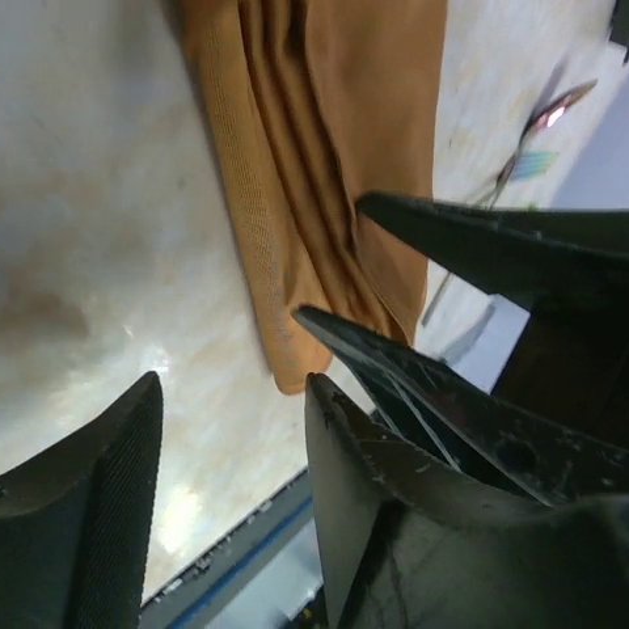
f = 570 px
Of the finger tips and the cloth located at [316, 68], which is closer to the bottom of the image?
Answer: The finger tips are nearer the bottom of the image than the cloth located at [316, 68].
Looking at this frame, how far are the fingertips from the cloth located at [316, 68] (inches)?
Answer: About 3.3 inches from the cloth located at [316, 68].
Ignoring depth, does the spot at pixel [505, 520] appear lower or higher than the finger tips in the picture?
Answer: In the picture, the spot at pixel [505, 520] appears lower than the finger tips.
